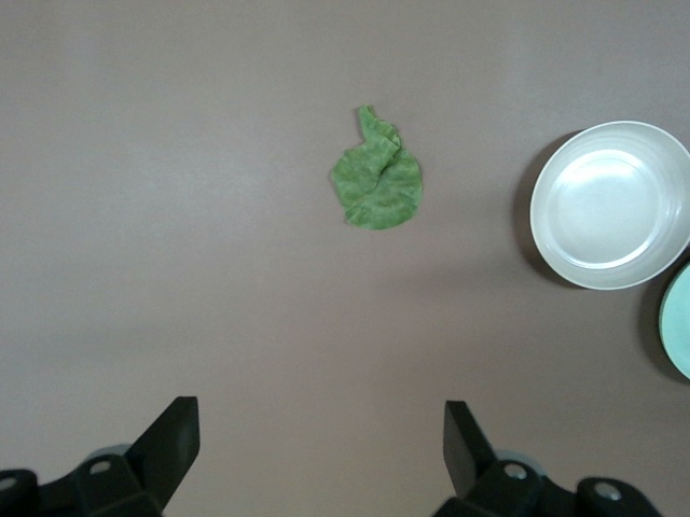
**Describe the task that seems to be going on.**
The gripper may be about to pick up the green leaf, perhaps to put it on a dish, though the photo alone can't confirm that.

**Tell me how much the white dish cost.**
I can't tell what the white dish cost from a photo.

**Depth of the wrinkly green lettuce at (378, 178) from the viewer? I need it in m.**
0.51 meters

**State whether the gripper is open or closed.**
The gripper is open, with a wide gap between its two black fingers.

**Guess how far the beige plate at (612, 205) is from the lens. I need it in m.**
0.50 meters

